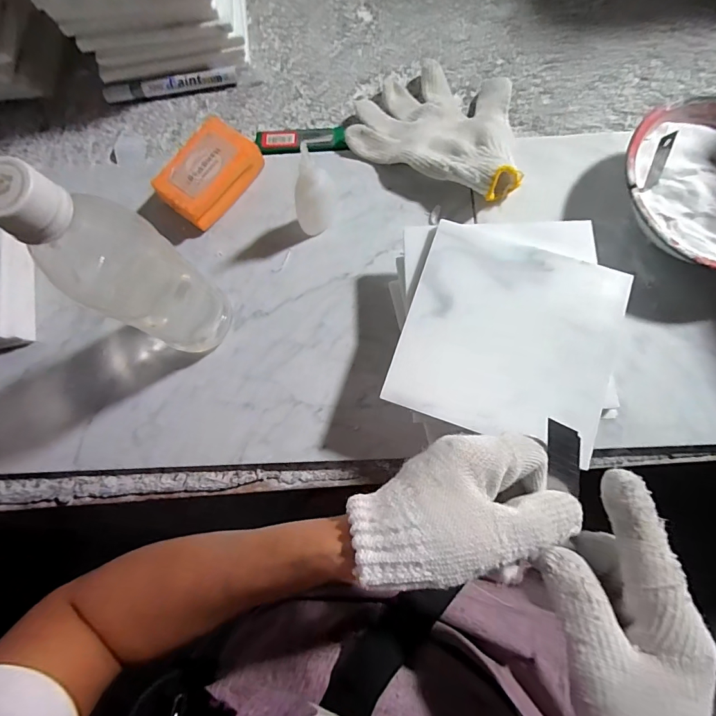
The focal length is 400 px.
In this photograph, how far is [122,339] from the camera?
0.37 m

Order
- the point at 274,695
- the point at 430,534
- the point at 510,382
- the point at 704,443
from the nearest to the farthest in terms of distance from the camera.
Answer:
1. the point at 430,534
2. the point at 274,695
3. the point at 510,382
4. the point at 704,443

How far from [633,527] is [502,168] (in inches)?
11.20

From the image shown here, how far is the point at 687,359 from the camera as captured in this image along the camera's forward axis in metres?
0.35

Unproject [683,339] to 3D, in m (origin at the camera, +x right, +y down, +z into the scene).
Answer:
(0.287, -0.017, 0.354)

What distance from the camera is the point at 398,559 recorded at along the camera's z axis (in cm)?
20.1

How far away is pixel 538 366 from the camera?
29.6 cm

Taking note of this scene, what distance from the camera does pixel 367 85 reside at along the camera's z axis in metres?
0.43

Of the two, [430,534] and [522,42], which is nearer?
[430,534]

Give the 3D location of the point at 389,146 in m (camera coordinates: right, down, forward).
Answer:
(0.030, -0.202, 0.385)

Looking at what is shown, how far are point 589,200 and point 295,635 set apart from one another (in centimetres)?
46.8

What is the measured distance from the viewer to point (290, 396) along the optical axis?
357mm

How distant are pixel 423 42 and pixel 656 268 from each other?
34.0 centimetres

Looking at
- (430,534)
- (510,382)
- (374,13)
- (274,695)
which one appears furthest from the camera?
(374,13)

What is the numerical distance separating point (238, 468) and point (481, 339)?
0.23 meters

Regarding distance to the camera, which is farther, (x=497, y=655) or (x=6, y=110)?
(x=6, y=110)

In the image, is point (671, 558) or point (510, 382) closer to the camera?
point (671, 558)

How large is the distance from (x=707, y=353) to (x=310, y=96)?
1.508 ft

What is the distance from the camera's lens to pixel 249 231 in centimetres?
39.1

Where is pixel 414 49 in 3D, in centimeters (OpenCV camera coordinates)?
(6.2, -33.7, 43.9)

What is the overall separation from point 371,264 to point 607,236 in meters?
0.22

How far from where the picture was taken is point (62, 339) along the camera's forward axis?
1.222ft

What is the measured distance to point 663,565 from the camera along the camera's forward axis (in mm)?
201
